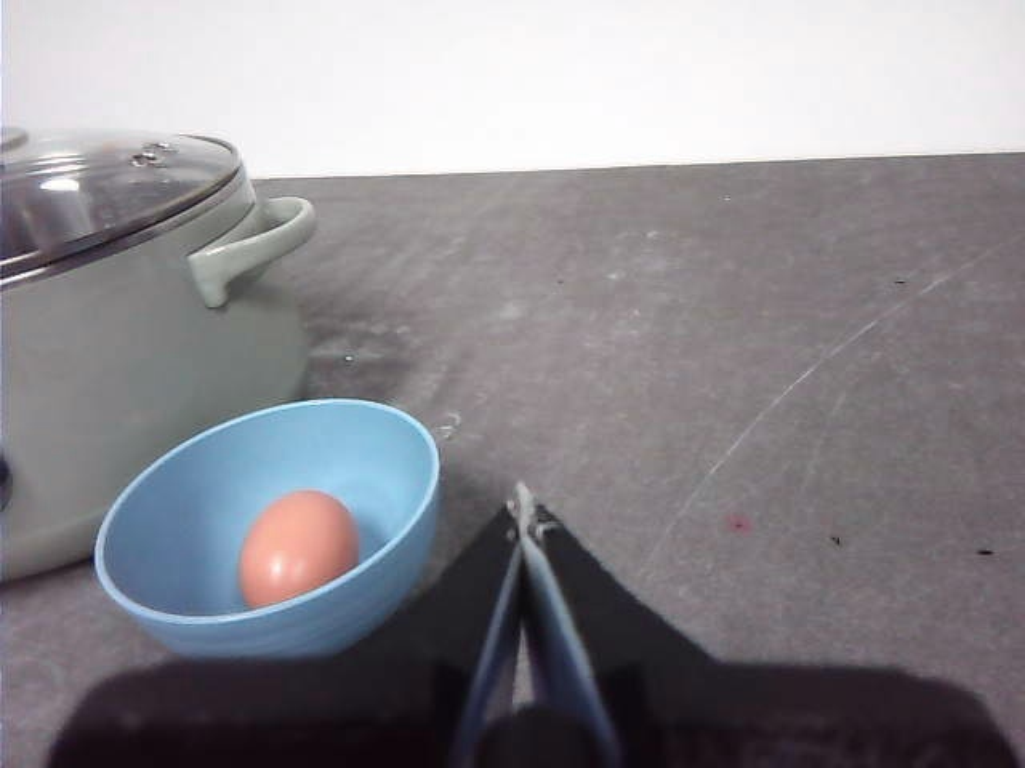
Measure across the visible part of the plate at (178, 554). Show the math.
True size ≈ 11.7 cm
Edge pixels: (100, 528), (436, 528)
Size in pixels = 436 − 100 = 336 px
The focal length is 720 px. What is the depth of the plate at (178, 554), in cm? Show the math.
Depth = focal length × true size ÷ size in pixels = 720 × 11.7 ÷ 336 = 25.1 cm
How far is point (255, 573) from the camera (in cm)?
26.3
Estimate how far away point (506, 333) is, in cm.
46.8
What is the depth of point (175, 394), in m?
0.30
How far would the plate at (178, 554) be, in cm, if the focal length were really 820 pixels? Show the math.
Depth = focal length × true size ÷ size in pixels = 820 × 11.7 ÷ 336 = 28.6 cm
